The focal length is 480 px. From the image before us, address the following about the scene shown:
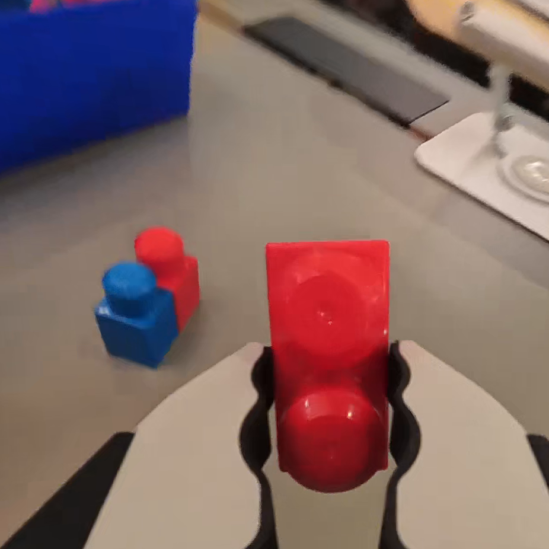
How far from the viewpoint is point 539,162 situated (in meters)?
0.502

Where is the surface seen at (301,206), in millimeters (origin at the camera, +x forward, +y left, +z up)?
(427, -27, 51)

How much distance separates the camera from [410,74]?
0.642 m

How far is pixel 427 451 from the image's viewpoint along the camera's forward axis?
3.18 inches

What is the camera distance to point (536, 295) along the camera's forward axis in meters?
0.372

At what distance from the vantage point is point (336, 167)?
475 mm

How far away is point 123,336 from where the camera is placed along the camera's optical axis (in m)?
0.280

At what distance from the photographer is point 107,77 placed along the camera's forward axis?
0.428 metres

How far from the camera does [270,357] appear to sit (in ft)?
0.393

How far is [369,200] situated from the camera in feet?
1.454
